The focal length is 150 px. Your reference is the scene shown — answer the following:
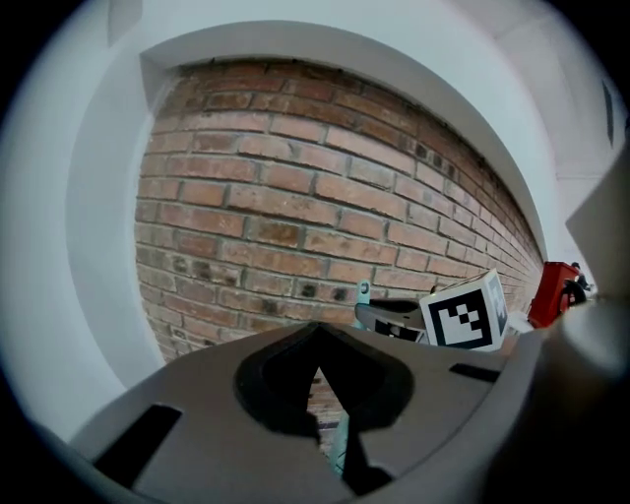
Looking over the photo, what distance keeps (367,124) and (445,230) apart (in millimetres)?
361

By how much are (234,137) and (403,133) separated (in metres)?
0.398

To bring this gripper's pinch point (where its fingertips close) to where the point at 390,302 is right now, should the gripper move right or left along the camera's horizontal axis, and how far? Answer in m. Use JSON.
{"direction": "right", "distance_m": 0.115}

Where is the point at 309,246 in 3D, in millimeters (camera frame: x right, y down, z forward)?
(-13, -9, 315)

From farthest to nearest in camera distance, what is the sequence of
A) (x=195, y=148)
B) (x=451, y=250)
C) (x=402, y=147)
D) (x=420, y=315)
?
(x=451, y=250), (x=402, y=147), (x=195, y=148), (x=420, y=315)

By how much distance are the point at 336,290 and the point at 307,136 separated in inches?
13.83

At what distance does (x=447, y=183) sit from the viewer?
32.7cm

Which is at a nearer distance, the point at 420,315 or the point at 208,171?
the point at 420,315

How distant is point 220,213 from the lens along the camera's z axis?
10.88 inches

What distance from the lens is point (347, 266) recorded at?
33.5 cm

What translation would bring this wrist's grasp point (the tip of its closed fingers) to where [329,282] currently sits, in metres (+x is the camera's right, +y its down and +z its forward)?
(0.023, 0.018, 0.227)

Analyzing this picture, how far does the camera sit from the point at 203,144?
0.238 metres

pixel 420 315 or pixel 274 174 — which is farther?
pixel 274 174

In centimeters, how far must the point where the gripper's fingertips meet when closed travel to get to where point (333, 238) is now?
22.5

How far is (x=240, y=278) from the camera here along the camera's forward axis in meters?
0.309

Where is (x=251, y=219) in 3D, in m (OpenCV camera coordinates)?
(-0.132, -0.066, 0.288)

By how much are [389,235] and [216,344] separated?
54.9 centimetres

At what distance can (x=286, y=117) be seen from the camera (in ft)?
0.828

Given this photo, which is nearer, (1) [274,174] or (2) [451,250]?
(1) [274,174]

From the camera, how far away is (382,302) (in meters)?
0.229

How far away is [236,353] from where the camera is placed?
0.192ft

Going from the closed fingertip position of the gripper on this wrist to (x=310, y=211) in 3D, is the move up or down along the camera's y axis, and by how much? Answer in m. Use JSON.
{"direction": "up", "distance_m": 0.136}

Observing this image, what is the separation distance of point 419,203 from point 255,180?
1.296 feet

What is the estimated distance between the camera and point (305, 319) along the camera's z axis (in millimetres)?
349

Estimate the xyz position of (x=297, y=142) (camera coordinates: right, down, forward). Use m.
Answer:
(-0.037, -0.227, 0.268)

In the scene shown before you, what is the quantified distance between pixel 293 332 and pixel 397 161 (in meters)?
0.400

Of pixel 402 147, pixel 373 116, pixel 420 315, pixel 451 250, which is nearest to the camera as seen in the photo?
pixel 420 315
